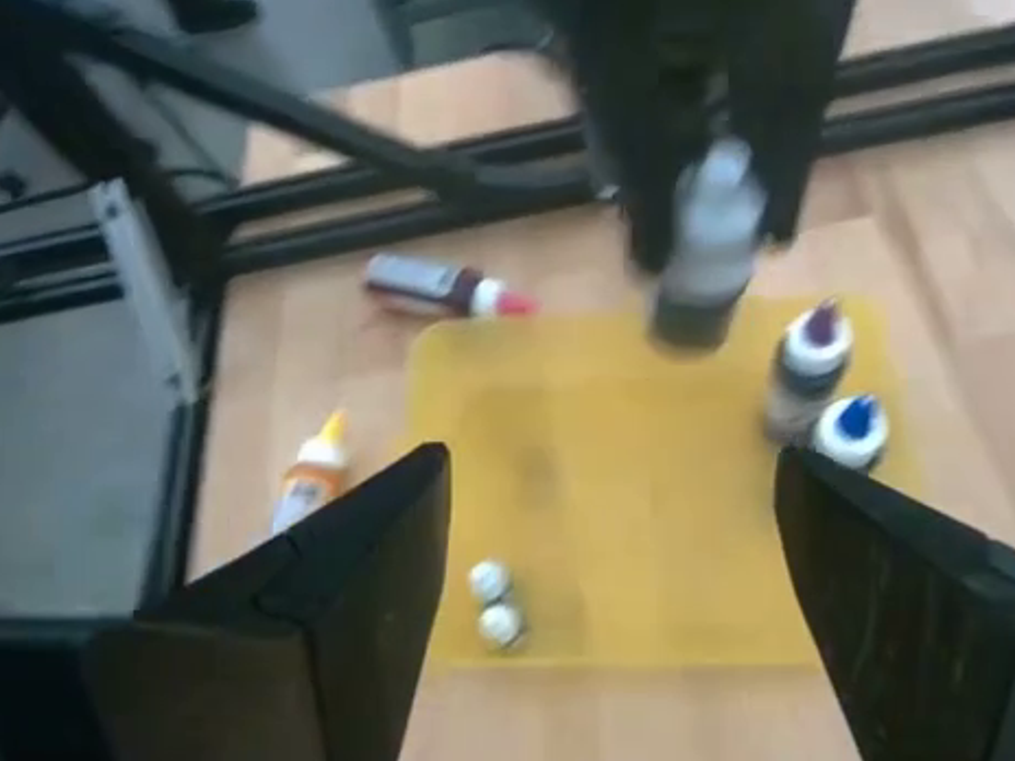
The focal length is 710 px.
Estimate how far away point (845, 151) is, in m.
0.510
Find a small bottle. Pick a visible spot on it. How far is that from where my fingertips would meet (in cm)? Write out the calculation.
Where the fingertips would meet: pixel (619, 491), depth ~ 10.9 cm
Small bottle: pixel (414, 285), depth ~ 47.0 cm
Ahead = object depth - fingertip depth = 47.0 - 10.9 = 36.1 cm
Right of the fingertips ~ -10.1 cm
Down from the fingertips ~ -7.5 cm
Total distance = sqrt(ahead**2 + right**2 + down**2) = sqrt(36.1**2 + (-10.1)**2 + (-7.5)**2) = 38.2 cm
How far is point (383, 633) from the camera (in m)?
0.076
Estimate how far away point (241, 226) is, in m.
0.558
